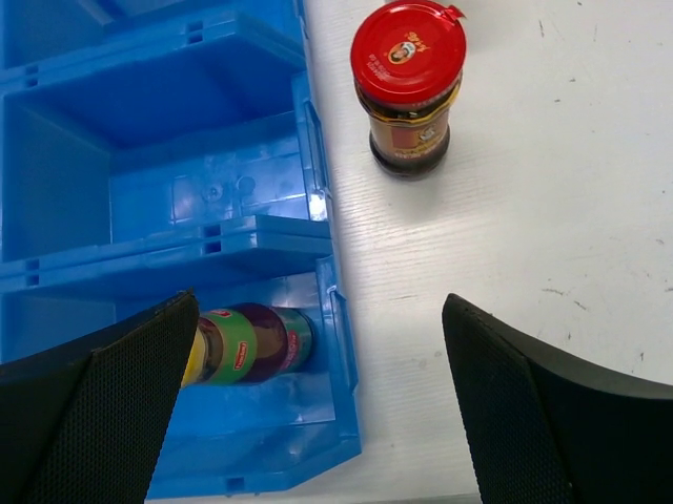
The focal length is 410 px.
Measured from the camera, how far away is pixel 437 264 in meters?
0.343

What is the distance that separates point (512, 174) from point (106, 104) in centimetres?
34.2

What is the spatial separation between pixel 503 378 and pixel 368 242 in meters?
0.262

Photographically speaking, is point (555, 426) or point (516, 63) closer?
point (555, 426)

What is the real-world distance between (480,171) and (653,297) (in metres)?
0.163

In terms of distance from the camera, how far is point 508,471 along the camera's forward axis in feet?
0.313

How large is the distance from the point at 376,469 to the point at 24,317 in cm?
28.9

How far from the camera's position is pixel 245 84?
13.22 inches

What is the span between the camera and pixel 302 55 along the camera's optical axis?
0.330 m

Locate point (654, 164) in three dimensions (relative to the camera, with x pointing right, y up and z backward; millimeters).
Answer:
(253, 75, -324)

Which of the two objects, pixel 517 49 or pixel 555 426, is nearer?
pixel 555 426

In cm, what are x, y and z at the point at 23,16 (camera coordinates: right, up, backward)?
(-26.2, 20.2, -34.2)

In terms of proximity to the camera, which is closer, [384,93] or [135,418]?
[135,418]

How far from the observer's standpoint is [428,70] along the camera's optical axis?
0.227 meters

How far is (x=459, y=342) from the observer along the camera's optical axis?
133 mm

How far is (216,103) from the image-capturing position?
35.6 cm

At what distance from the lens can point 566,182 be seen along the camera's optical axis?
13.15 inches

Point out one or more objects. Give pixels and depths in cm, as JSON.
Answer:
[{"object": "red-capped bottle", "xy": [408, 89], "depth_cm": 22.8}]
